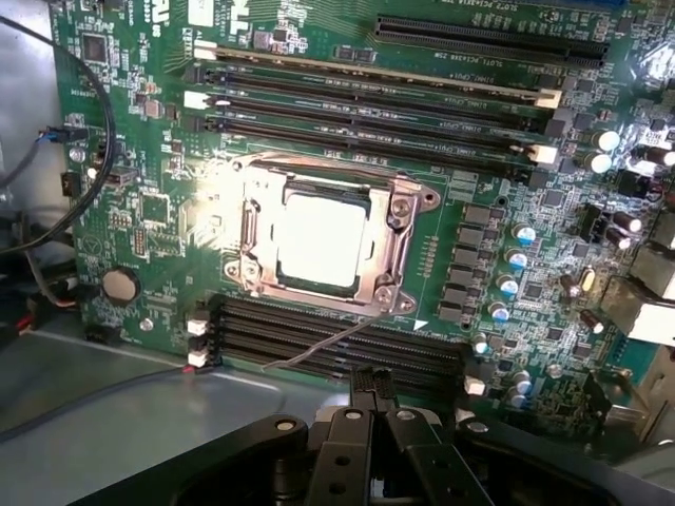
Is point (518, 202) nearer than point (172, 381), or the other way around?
point (518, 202)

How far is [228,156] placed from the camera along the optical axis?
204mm

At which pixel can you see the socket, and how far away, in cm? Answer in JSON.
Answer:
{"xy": [405, 227], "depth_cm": 19.7}

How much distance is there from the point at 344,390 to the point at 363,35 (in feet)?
0.601

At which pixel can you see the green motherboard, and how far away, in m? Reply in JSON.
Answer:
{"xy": [158, 211], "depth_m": 0.220}

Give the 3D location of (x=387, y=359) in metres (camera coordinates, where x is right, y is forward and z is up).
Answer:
(0.027, 0.226, -0.056)

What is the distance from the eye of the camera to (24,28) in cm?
18.2

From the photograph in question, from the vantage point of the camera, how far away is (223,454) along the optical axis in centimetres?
8.6

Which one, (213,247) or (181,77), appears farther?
(213,247)

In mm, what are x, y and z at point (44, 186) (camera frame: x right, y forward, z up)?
(-173, 242, 42)

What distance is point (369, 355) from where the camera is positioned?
22.7 centimetres

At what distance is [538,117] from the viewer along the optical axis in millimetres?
173

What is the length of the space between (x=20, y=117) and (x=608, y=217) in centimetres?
30.6

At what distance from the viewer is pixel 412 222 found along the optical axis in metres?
0.196

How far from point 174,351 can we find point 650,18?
0.923 ft

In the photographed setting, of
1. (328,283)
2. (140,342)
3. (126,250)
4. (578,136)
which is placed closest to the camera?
(578,136)

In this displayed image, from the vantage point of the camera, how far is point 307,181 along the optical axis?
0.646 ft

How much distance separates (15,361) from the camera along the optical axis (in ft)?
0.751

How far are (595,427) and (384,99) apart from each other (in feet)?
0.639
